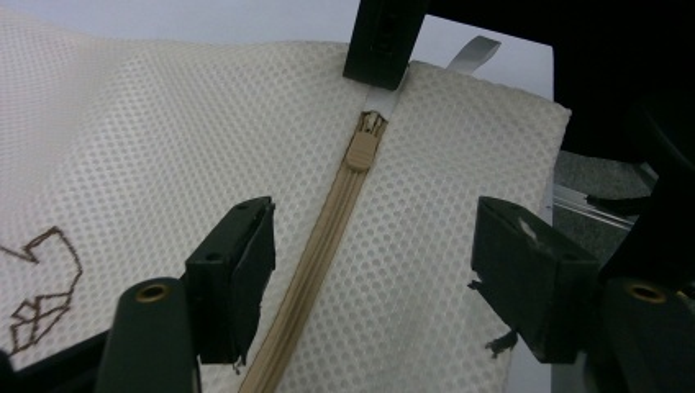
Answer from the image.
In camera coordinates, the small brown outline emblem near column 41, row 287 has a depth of 5.6 inches.
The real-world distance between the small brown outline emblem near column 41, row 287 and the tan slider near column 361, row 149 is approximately 5.5 inches.
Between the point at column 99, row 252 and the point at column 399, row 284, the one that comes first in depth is the point at column 399, row 284.
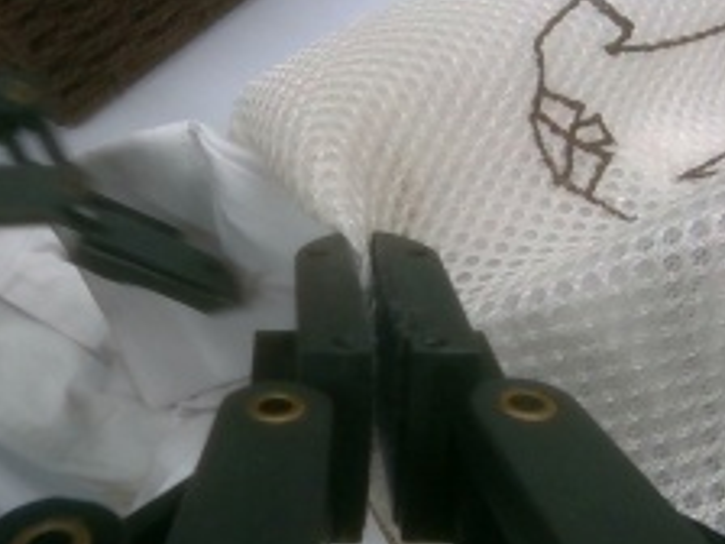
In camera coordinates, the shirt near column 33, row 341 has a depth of 9.7 inches.
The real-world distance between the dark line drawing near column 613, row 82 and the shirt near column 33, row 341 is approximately 8.2 inches.
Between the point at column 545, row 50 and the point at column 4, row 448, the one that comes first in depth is the point at column 545, row 50.
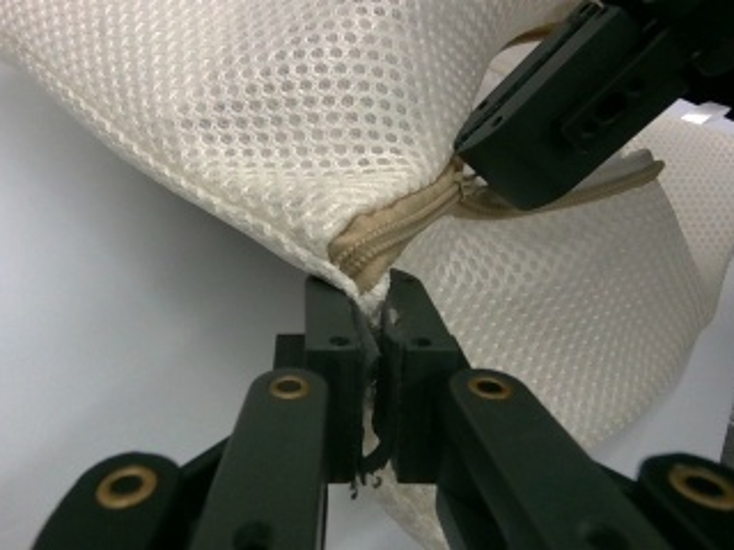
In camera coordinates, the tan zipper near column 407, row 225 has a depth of 3.9 inches.
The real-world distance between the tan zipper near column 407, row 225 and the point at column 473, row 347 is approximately 2.0 inches.
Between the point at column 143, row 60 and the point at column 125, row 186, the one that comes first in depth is the point at column 143, row 60.
